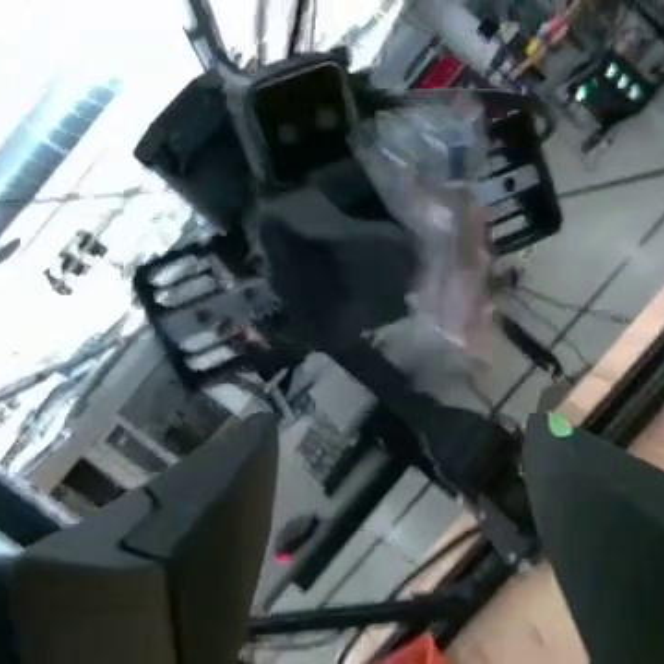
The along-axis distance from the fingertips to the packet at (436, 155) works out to 0.07 m.
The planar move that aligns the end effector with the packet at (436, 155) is 0.01 m to the right and 0.04 m up.
